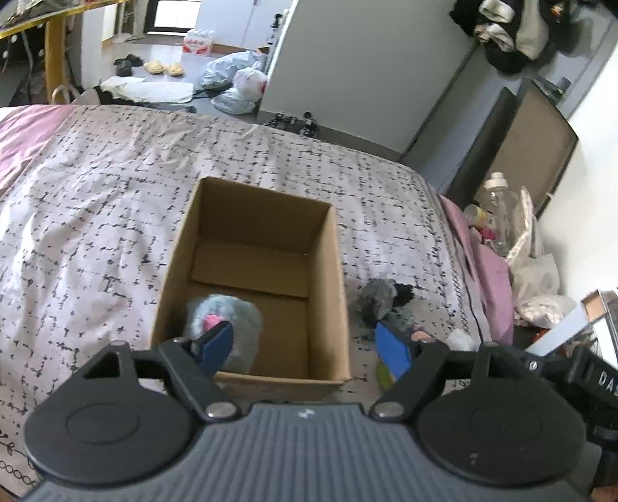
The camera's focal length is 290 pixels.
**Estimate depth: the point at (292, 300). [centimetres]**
Around 34.5 centimetres.

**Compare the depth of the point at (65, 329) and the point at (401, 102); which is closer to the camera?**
The point at (65, 329), by the look of it.

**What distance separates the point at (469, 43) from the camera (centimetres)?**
I'd estimate 102.2 centimetres.

